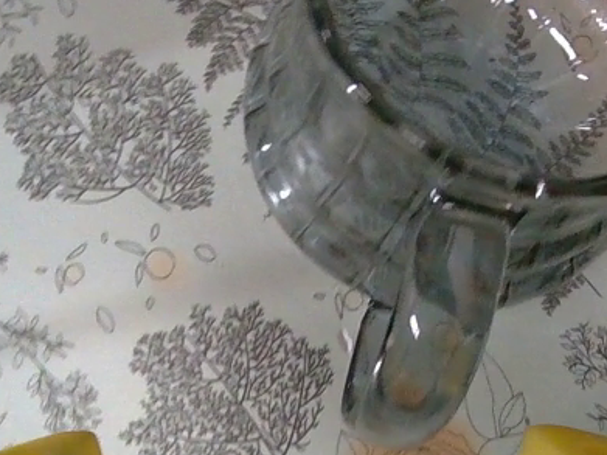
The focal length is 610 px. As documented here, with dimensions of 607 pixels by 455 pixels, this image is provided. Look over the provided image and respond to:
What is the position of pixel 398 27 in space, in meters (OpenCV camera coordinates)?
(0.029, -0.062, 0.186)

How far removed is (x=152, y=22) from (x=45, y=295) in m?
0.09

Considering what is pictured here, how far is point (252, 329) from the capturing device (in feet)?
0.58

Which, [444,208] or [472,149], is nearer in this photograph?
[444,208]

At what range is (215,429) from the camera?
172 mm

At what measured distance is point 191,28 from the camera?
18.8 cm

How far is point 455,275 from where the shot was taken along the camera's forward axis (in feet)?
0.31

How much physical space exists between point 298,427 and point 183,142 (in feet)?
0.30

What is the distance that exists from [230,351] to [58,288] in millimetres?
54

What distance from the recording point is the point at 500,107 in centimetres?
18.3

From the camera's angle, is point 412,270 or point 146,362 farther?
point 146,362

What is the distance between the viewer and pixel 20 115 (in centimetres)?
18.5

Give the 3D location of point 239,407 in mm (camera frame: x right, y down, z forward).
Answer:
(-18, 51, 173)

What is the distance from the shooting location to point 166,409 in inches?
6.83

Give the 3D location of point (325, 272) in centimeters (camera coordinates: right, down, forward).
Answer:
(0.6, 1.3, 17.8)

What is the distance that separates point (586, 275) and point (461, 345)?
100 mm

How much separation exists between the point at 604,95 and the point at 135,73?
143 mm

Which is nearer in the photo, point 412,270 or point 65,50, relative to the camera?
point 412,270

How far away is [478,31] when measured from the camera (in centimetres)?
18.6

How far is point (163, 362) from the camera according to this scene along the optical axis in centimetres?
17.5
